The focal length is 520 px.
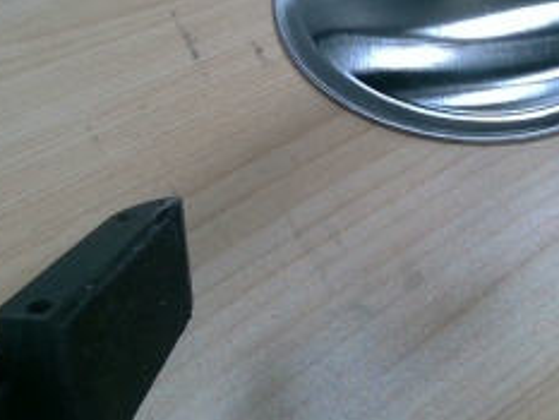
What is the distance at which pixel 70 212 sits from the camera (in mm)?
174

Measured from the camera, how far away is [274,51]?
19.2cm

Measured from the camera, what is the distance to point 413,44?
175mm

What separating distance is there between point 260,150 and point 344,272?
0.051m

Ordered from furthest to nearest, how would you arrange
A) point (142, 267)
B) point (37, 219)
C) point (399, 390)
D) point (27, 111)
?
point (27, 111)
point (37, 219)
point (399, 390)
point (142, 267)

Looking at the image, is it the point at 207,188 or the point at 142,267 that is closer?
the point at 142,267

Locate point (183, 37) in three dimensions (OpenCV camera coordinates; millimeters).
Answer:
(-36, -66, 203)

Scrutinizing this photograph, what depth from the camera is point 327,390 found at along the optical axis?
133 mm

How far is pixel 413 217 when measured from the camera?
0.151 metres

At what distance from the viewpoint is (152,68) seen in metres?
0.198

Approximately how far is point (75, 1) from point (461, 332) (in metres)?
0.197

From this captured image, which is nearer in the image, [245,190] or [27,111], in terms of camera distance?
[245,190]

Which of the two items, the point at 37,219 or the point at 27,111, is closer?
the point at 37,219

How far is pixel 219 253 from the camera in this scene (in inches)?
6.20

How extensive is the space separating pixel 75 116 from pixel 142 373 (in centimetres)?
13.3

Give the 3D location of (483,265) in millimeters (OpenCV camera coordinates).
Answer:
(57, 16, 140)

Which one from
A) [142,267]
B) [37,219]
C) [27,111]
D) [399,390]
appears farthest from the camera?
[27,111]

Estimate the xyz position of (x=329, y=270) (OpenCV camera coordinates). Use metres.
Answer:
(0.015, 0.017, 0.148)

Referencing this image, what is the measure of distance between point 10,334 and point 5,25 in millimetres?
196

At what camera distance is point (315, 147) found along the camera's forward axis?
0.555 feet

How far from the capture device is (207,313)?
5.88 inches

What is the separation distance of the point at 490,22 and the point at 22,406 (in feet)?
0.567

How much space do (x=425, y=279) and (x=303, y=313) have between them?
3.5cm
